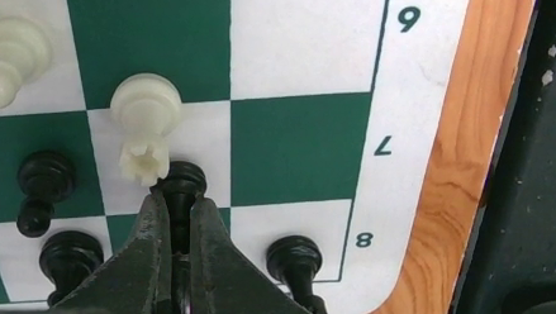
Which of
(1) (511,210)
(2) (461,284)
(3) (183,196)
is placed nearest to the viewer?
(3) (183,196)

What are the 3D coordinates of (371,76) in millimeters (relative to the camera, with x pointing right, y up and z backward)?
(23, 20, -144)

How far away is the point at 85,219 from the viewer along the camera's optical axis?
0.514ft

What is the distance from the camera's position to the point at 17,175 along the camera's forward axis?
140 mm

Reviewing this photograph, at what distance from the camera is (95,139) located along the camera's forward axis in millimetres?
140

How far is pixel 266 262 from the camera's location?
0.579ft

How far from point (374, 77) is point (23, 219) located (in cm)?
9.6

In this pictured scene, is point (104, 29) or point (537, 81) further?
point (537, 81)

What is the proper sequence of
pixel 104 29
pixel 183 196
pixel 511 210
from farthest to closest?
pixel 511 210 > pixel 183 196 > pixel 104 29

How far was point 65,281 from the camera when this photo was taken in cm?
15.3

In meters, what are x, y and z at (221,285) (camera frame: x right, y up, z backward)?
(-0.009, -0.020, -0.087)

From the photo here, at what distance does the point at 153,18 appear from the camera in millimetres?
123

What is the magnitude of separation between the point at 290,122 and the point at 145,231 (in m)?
0.055

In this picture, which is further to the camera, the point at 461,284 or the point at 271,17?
the point at 461,284

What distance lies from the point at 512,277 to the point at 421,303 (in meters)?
0.032

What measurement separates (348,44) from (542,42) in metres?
0.053

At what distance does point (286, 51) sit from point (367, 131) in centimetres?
3.5

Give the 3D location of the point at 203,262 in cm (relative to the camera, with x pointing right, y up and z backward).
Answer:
(-1.3, -1.9, -9.6)

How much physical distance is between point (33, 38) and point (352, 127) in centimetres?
8.5

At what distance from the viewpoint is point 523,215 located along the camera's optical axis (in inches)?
7.41

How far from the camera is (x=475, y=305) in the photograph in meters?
0.216

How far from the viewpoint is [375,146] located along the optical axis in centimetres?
15.8

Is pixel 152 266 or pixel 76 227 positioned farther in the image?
pixel 76 227
